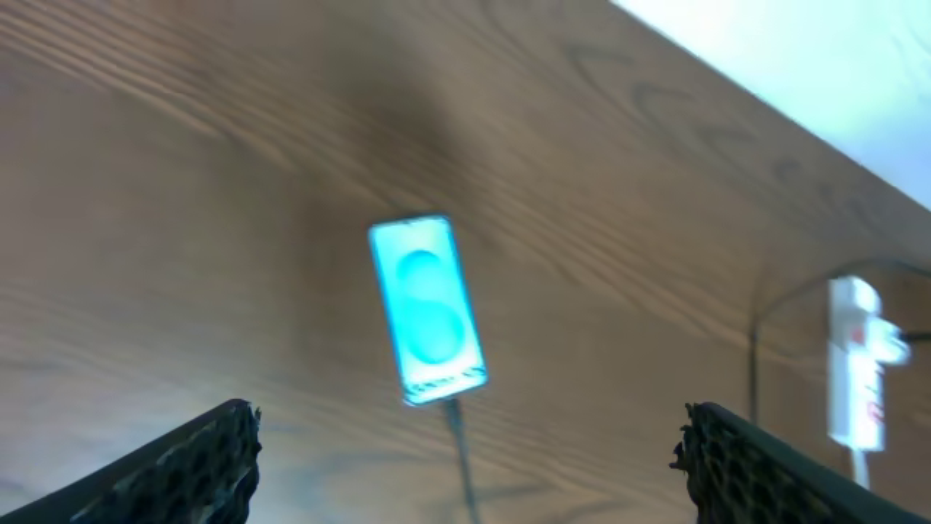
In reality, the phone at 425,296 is 68 millimetres wide.
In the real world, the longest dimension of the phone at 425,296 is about 147 millimetres.
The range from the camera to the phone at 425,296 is 385 millimetres.
